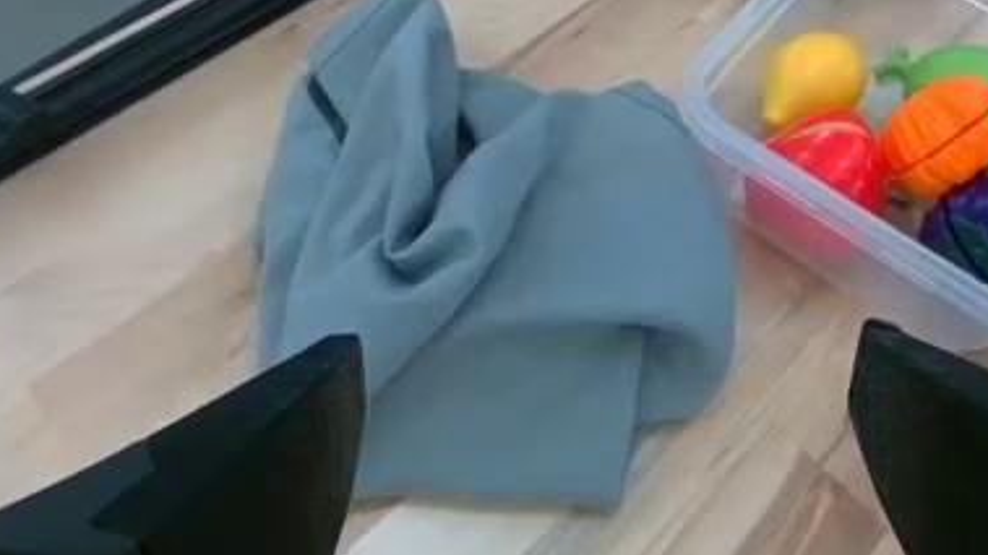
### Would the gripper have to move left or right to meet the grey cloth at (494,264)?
left

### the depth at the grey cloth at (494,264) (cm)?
30.6

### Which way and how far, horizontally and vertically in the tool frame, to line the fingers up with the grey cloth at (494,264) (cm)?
left: 2.2, then down: 6.4

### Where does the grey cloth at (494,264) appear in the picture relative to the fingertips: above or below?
above

